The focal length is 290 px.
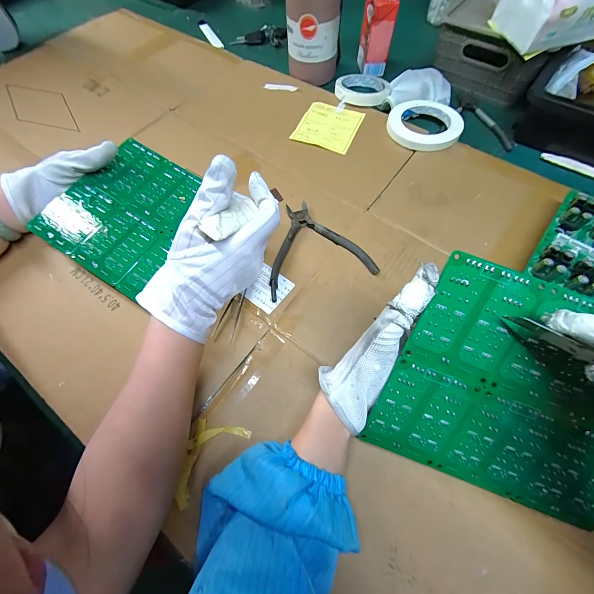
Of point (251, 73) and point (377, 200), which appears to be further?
point (251, 73)

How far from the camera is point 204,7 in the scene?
27.04 inches

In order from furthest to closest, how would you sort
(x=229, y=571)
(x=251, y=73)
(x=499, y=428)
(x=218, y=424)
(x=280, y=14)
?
1. (x=280, y=14)
2. (x=251, y=73)
3. (x=218, y=424)
4. (x=499, y=428)
5. (x=229, y=571)

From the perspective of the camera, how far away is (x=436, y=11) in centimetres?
61.1

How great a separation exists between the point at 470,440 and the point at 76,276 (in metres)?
0.457

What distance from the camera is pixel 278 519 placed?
0.194 meters

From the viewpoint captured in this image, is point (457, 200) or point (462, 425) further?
point (457, 200)

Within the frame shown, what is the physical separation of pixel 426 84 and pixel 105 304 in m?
0.603

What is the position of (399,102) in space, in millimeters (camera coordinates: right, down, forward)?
(173, -328, 486)

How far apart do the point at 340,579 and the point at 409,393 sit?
161 millimetres

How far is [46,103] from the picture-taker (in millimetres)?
516

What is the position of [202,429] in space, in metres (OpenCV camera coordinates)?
(-0.092, 0.131, 0.283)

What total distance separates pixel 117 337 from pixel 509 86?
2.304 feet

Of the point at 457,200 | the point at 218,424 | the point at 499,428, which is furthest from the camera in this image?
the point at 457,200

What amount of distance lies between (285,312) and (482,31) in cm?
53.8

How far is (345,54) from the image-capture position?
1.956 ft

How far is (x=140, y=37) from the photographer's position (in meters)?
0.599

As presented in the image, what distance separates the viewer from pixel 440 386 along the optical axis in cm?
23.0

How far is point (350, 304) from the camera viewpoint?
1.123 feet

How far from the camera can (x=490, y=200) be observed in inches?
15.91

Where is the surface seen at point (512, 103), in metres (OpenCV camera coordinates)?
(0.369, -0.332, 0.493)

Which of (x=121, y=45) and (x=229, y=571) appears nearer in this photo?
(x=229, y=571)

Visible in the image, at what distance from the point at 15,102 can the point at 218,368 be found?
609 mm
